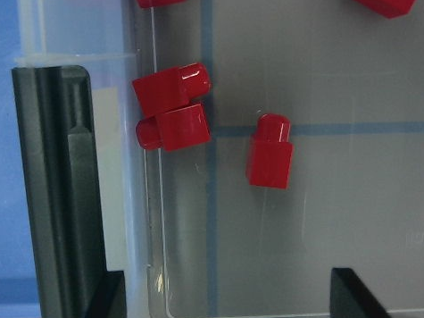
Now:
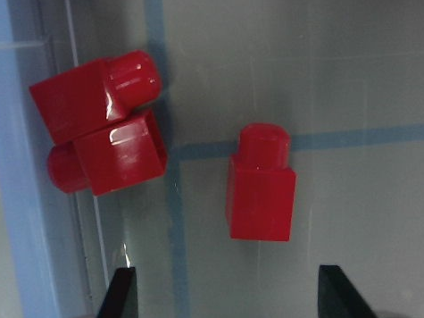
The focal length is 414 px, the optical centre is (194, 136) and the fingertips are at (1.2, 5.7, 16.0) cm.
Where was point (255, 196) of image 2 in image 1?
[266, 158]
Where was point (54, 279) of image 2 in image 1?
[133, 210]
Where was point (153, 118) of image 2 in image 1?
[204, 106]
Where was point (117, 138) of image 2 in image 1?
[183, 115]
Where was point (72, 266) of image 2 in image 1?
[141, 203]
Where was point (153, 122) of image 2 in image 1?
[204, 109]
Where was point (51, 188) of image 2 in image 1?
[137, 146]
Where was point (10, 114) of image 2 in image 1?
[118, 97]
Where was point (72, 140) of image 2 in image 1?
[155, 115]
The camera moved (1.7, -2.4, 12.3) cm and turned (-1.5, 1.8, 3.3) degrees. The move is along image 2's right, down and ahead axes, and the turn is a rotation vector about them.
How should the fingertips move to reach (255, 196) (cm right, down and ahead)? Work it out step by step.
Match in image 1: (266, 158)
Lens distortion: small
Corrected for the turn = (266, 158) rotated by (1.5, -1.8, -3.3) degrees = (253, 143)
Shift in y = 143 - 196 = -53 px
Pixels from centre = 143 - 136 = 7 px
Depth = (focal length * move down - pixels from centre * move ahead) / shift = (414 * (-2.4) - 7 * 12.3) / (-53) = (-993.6 - 86.1) / (-53) = -1079.7 / (-53) = 20.4 cm
Right of the camera = (x - centre x) * depth / focal length = (255 - 194) * 20.4 / 414 = 3.0 cm
Down from the camera = (y - centre y) * depth / focal length = (196 - 136) * 20.4 / 414 = 3.0 cm
Offset = (right, down, depth) - fingertips = (3.0, 3.0, 20.4) - (1.2, 5.7, 16.0) = (1.8, -2.7, 4.4) cm
If I closed now, would that point be between the fingertips? no
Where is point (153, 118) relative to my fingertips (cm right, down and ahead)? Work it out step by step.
Match in image 1: (204, 106)
Lens distortion: small
Corrected for the turn = (204, 106) rotated by (1.5, -1.8, -3.3) degrees = (189, 95)
Shift in x = 189 - 153 = 36 px
Pixels from centre = 189 - 194 = -5 px
Depth = (focal length * move right - pixels from centre * move ahead) / shift = (414 * 1.7 - (-5) * 12.3) / 36 = (703.8 - (-61.5)) / 36 = 765.3 / 36 = 21.3 cm
Right of the camera = (x - centre x) * depth / focal length = (153 - 194) * 21.3 / 414 = -2.1 cm
Down from the camera = (y - centre y) * depth / focal length = (118 - 136) * 21.3 / 414 = -0.9 cm
Offset = (right, down, depth) - fingertips = (-2.1, -0.9, 21.3) - (1.2, 5.7, 16.0) = (-3.3, -6.6, 5.3) cm
If I closed now, would that point be between the fingertips? no
